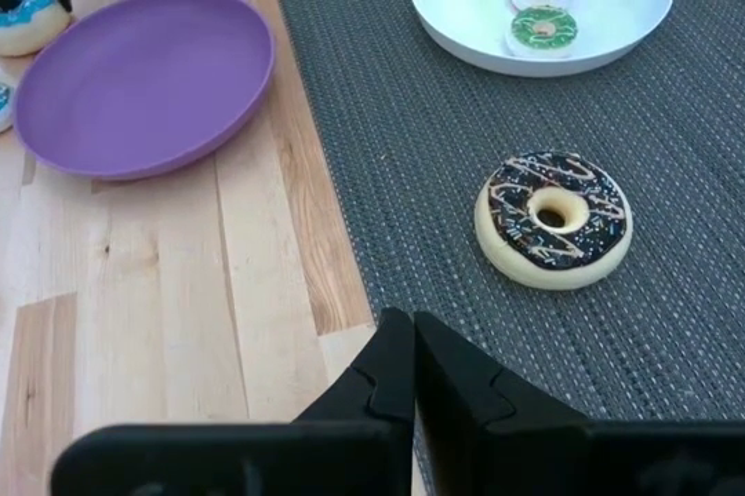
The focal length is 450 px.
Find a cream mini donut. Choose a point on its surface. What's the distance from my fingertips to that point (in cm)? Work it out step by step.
Where the fingertips would meet: at (414, 328), depth ≈ 10.9 cm
Cream mini donut: at (552, 208), depth ≈ 24.9 cm
Ahead = object depth - fingertip depth = 24.9 - 10.9 = 14.0 cm
Right of the fingertips ≈ 9.1 cm
Down from the fingertips ≈ -4.3 cm
Distance = sqrt(ahead^2 + right^2 + down^2) = sqrt(14.0^2 + 9.1^2 + (-4.3)^2) = 17.2 cm
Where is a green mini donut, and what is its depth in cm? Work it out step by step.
Position in the image: (542, 25)
Opposite edges: (511, 33), (575, 25)
Apparent size = sqrt((575 - 511)^2 + (33 - 25)^2) = 64 px
True size ≈ 4.6 cm
Distance = focal length * true size / apparent size = 450 * 4.6 / 64 = 32.3 cm
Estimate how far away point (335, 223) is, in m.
0.282
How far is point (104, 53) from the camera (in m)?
0.368
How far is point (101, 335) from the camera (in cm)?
26.0
